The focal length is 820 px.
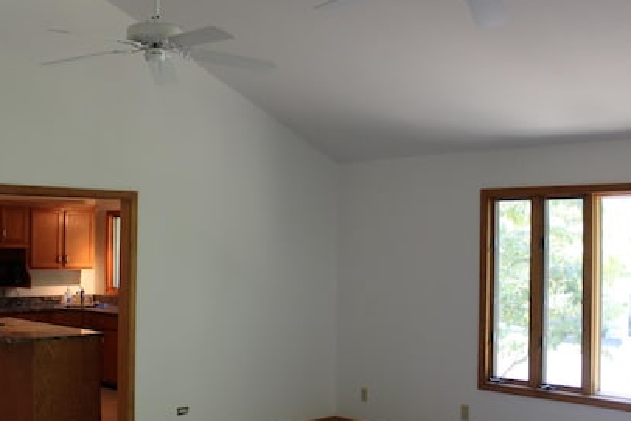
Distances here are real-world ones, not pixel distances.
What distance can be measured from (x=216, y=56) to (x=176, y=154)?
234 centimetres

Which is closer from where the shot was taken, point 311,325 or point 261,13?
point 261,13

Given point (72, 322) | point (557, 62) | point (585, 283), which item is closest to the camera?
point (557, 62)

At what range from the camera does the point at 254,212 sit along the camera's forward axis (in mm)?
6927

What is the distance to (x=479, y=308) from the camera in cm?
647

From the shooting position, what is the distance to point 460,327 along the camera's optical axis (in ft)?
21.6

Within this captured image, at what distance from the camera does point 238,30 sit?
554 cm

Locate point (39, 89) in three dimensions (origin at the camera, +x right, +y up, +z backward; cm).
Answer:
(-188, 83, -560)

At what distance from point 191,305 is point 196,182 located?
97 cm

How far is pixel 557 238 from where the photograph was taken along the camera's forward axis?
620 cm

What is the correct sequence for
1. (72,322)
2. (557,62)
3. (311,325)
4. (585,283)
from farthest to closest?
(72,322) > (311,325) > (585,283) > (557,62)

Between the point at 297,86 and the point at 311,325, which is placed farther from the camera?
the point at 311,325

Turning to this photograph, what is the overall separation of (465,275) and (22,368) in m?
3.62

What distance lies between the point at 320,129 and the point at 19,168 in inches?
99.7

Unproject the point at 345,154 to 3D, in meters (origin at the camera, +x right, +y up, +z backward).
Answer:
(0.27, 0.50, -7.33)

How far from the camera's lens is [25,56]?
5.53 metres

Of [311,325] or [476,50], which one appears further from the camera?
[311,325]

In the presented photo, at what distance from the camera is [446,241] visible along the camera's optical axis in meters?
6.73

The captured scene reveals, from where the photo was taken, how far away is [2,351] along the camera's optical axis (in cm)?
684

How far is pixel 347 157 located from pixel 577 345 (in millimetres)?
2567

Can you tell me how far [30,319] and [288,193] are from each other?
3.82 metres

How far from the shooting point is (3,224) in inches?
369

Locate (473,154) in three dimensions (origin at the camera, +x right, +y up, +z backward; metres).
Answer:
(1.26, 0.45, -6.58)
